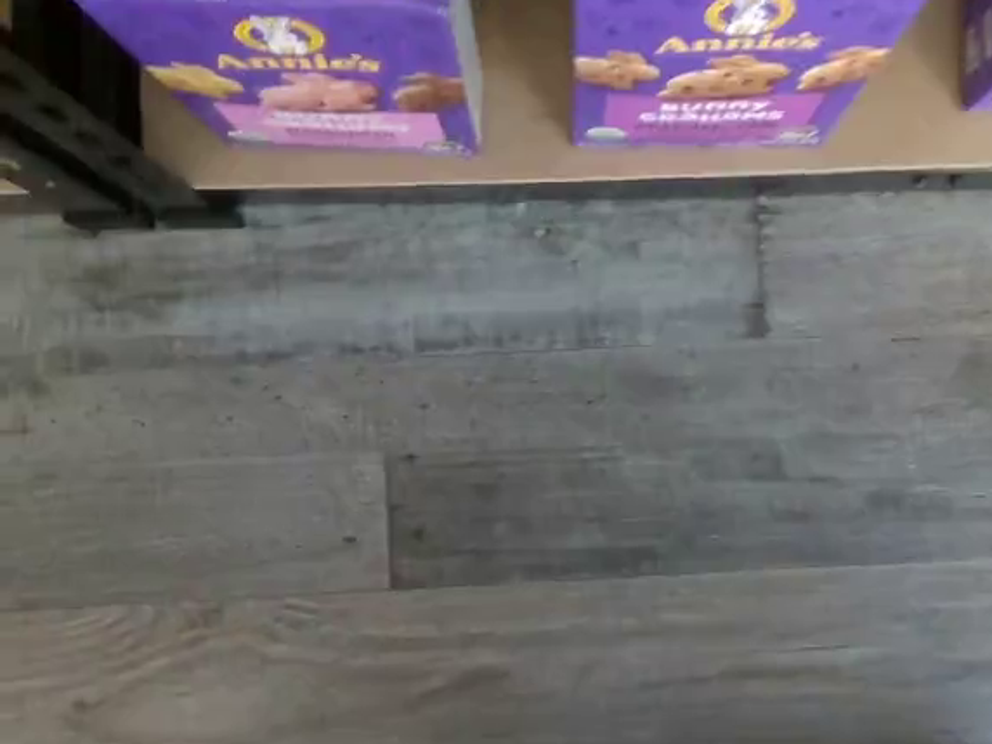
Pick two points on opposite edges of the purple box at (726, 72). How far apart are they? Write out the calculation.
True size ≈ 13.5 cm
Edges: (574, 72), (873, 72)
Apparent size = 873 - 574 = 299 px
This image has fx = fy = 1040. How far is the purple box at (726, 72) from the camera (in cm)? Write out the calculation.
Depth = focal length · true size / apparent size = 1040 · 13.5 / 299 = 47.0 cm
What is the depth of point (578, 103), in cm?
51.2
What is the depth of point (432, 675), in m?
0.635
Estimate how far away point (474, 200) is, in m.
0.652
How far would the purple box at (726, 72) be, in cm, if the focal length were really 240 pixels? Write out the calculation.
Depth = focal length · true size / apparent size = 240 · 13.5 / 299 = 10.8 cm
